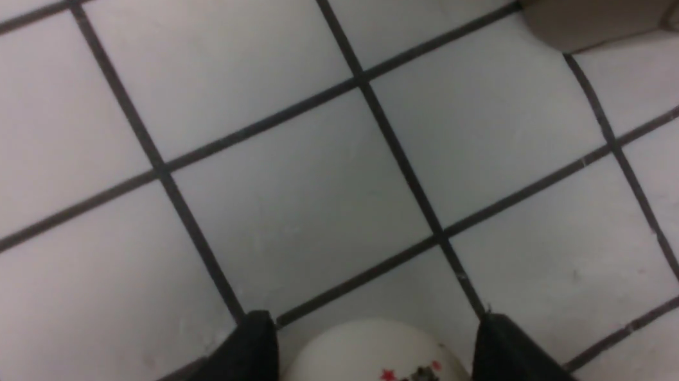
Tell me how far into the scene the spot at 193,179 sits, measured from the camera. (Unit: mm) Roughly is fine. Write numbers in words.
one hundred twenty-five millimetres
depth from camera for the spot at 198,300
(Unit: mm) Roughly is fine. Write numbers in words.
one hundred twenty-two millimetres
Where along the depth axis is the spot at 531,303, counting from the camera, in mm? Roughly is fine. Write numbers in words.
one hundred thirty millimetres
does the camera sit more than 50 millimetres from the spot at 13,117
yes
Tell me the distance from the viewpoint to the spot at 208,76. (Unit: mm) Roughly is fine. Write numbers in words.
one hundred twenty-eight millimetres
